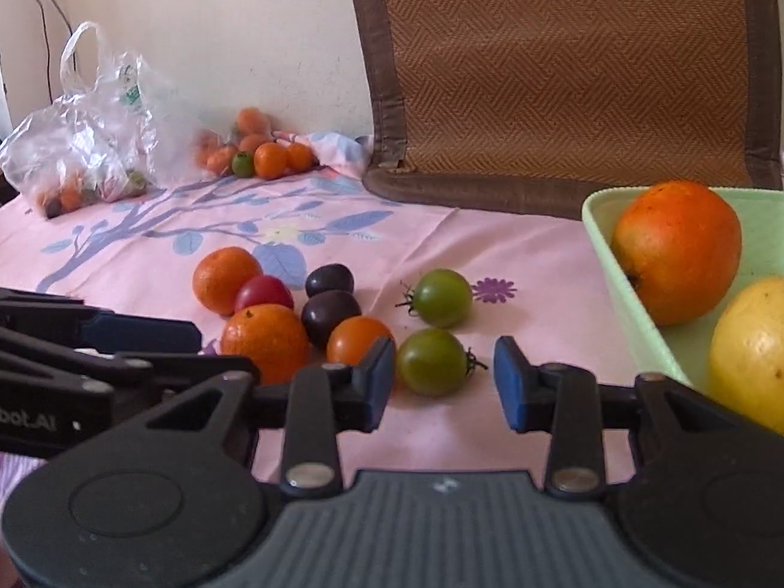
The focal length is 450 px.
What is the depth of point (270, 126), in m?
0.509
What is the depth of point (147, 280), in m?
0.263
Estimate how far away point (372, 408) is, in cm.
9.6
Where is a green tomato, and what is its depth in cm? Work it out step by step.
Location: (433, 364)
Endpoints: (411, 334), (453, 391)
Apparent size = sqrt((453 - 411)^2 + (391 - 334)^2) = 71 px
Real size ≈ 2.9 cm
Depth = focal length * real size / apparent size = 450 * 2.9 / 71 = 18.4 cm
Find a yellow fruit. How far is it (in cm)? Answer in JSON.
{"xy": [778, 366], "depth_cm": 10.9}
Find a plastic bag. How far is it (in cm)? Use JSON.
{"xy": [112, 138], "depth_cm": 41.8}
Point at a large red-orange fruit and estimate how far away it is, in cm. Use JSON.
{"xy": [678, 241], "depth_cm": 16.8}
